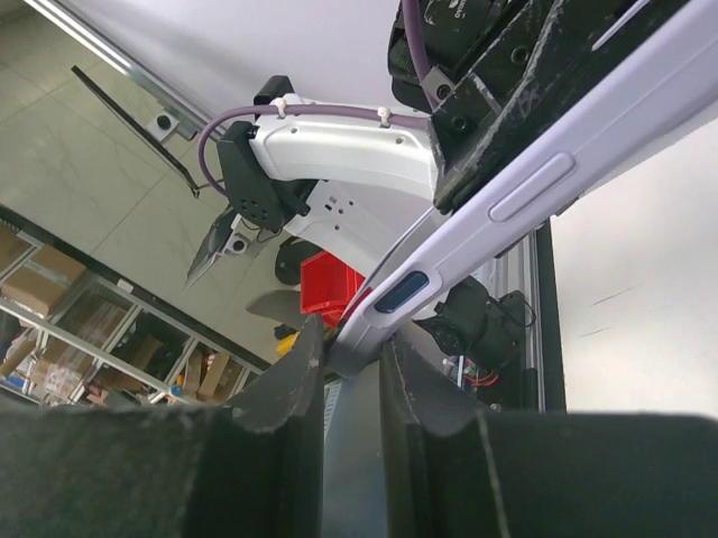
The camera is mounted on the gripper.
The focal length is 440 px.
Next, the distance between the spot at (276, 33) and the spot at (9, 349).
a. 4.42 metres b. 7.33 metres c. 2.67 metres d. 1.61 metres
c.
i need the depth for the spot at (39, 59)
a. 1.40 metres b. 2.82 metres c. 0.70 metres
b.
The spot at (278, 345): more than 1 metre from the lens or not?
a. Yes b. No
a.
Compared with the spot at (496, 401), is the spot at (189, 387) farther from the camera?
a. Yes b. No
a.
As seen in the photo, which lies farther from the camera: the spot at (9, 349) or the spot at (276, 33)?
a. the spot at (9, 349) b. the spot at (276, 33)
a.
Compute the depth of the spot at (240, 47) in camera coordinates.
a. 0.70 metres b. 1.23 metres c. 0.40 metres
a.
